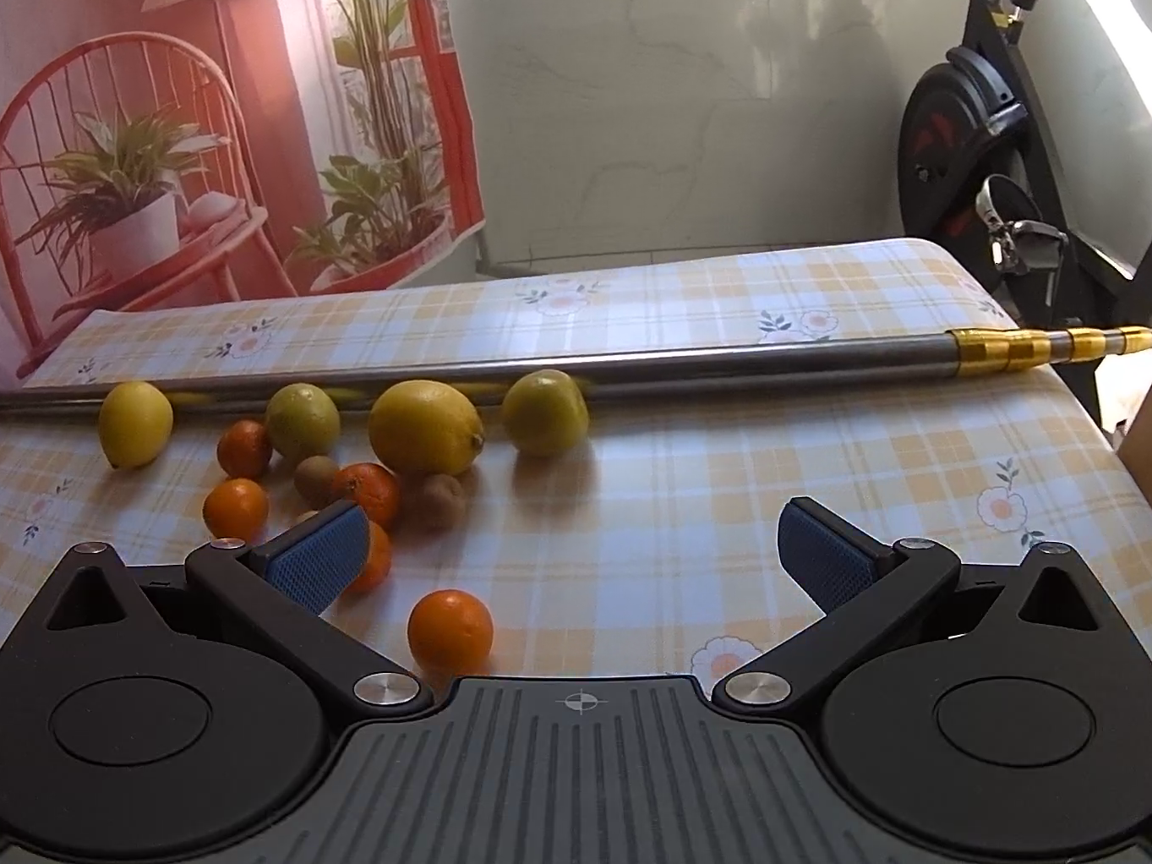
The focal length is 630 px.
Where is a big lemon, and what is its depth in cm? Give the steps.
Position in the image: (543, 412)
Edge pixels: (529, 375), (560, 452)
Size in the image = √((560 - 529)² + (452 - 375)²) = 83 px
Real size ≈ 4.4 cm
Depth = focal length · real size / size in the image = 630 · 4.4 / 83 = 33.4 cm
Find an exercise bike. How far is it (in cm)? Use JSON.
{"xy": [975, 148], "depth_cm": 85.9}
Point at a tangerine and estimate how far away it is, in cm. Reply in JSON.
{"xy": [450, 632], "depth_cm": 23.1}
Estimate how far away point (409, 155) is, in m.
1.11
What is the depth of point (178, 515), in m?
0.33
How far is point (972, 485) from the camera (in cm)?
28.1
